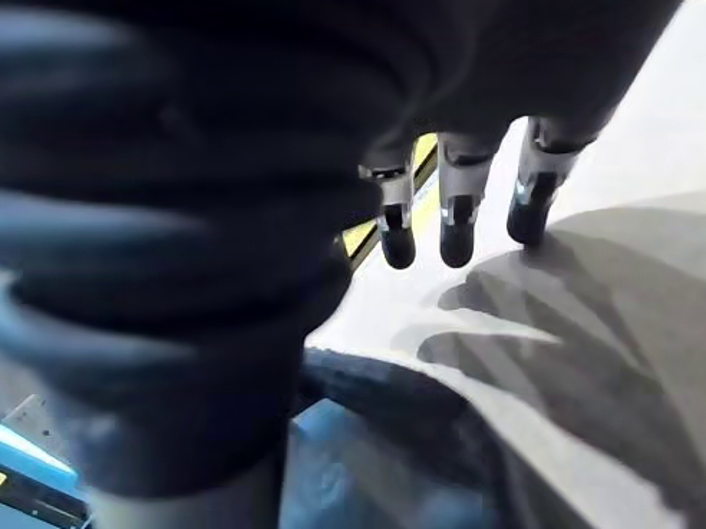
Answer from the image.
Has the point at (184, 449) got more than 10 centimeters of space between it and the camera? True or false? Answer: false
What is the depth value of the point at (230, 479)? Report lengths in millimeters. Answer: 71 millimeters
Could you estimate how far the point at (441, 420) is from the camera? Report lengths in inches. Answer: 4.6 inches
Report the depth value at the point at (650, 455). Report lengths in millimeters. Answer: 78 millimeters
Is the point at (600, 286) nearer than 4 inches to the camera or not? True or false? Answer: false
